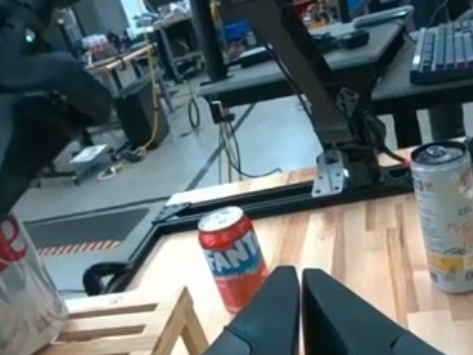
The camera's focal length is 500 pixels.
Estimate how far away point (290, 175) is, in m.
0.933
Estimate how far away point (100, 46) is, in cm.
488.6
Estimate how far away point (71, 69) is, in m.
0.300
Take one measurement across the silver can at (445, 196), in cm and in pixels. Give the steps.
Actual span ≈ 16.0 cm
Edges: (437, 142), (459, 292)
Apparent span = √((459 - 437)² + (292 - 142)²) = 152 px
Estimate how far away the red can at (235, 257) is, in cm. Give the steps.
Actual span ≈ 6.0 cm
Edges: (211, 267), (259, 248)
Apparent span = √((259 - 211)² + (267 - 248)²) = 52 px
Distance from the camera = focal length · actual span / apparent span = 500 · 6.0 / 52 = 57.7 cm
